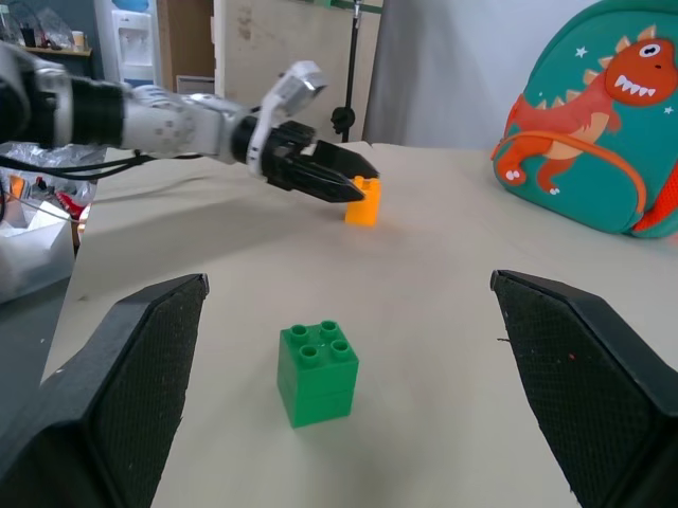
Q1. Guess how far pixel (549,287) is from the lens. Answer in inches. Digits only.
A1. 3.3

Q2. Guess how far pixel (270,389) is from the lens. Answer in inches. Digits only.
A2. 8.9

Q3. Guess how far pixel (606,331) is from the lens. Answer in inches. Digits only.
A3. 2.7

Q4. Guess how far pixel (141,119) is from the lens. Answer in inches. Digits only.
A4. 14.2

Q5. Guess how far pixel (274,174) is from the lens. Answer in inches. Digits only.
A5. 15.7

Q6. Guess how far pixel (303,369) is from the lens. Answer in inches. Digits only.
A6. 7.7

